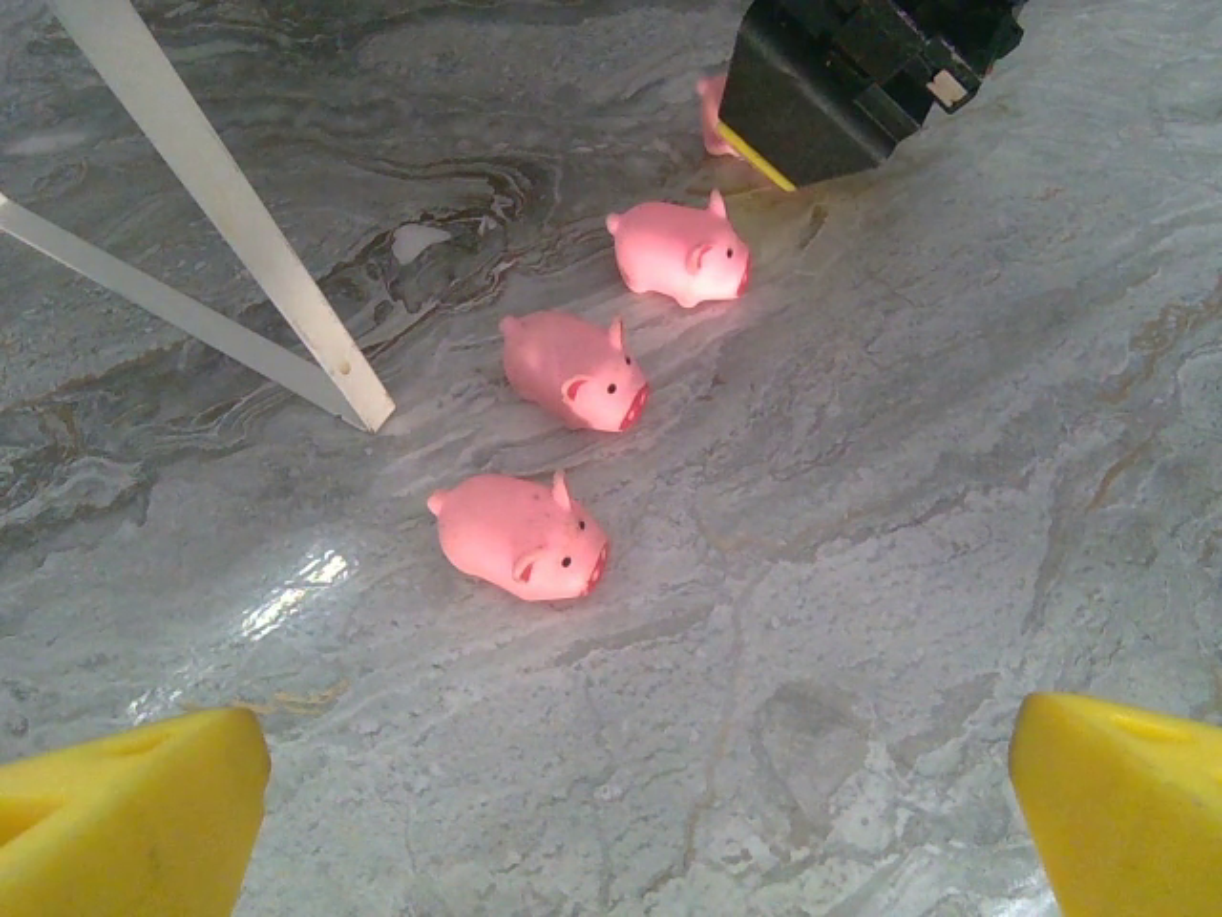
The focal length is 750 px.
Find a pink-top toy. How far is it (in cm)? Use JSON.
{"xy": [516, 533], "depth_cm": 19.9}
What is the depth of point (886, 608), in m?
0.211
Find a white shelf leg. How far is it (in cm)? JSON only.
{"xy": [107, 29], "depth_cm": 12.5}
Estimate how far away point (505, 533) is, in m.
0.199
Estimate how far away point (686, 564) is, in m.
0.220
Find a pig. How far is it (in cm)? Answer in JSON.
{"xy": [680, 253], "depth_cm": 24.4}
